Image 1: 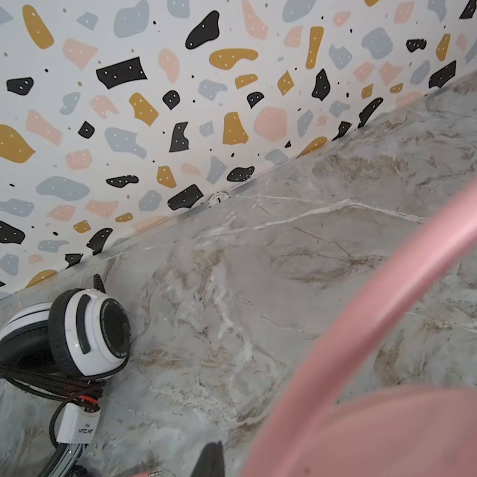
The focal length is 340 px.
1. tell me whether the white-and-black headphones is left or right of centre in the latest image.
Left
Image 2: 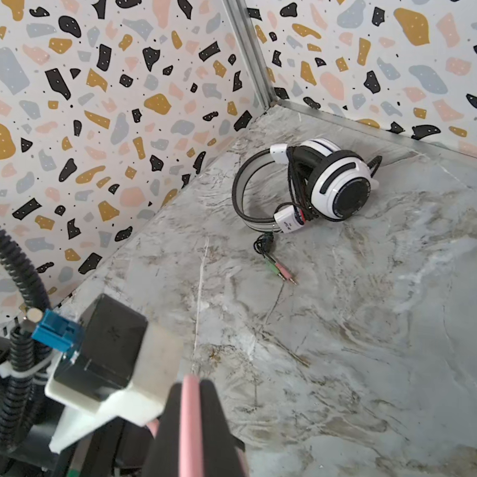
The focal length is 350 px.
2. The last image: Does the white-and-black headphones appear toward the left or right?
Right
